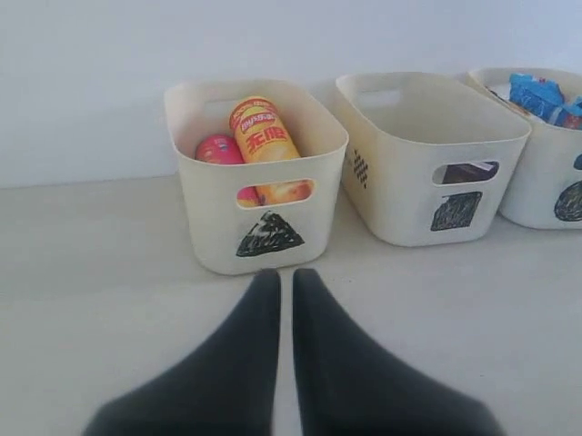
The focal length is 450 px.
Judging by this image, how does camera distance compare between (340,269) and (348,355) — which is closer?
(348,355)

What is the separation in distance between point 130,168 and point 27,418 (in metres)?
0.392

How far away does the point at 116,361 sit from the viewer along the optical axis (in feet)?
1.290

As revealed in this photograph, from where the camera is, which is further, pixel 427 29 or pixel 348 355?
pixel 427 29

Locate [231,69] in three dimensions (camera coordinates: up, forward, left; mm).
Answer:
(179, 625, 80)

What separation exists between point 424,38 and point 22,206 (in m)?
0.608

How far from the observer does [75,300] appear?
0.454 meters

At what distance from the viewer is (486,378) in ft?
1.275

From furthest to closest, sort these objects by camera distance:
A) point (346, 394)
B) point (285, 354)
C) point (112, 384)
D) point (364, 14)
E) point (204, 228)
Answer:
point (364, 14) → point (204, 228) → point (112, 384) → point (285, 354) → point (346, 394)

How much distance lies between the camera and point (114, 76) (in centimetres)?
59.6

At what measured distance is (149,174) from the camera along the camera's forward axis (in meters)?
0.685

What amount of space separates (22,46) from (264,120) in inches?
12.09

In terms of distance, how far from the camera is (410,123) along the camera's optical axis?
720 millimetres

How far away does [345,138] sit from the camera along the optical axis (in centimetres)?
47.7

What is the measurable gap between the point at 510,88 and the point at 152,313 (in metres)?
0.584

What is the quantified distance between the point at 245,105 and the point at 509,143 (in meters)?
0.335

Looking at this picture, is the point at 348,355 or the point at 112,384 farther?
the point at 112,384

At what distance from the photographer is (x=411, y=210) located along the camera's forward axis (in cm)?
51.6

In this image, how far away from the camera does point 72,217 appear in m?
0.582

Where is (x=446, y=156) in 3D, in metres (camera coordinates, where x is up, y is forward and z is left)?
(0.043, 0.473, -0.166)

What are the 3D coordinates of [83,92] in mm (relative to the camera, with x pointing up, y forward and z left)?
(140, 598, 273)

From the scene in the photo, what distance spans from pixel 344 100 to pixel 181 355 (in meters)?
0.380

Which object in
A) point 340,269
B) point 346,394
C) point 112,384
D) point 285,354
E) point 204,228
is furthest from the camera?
point 340,269
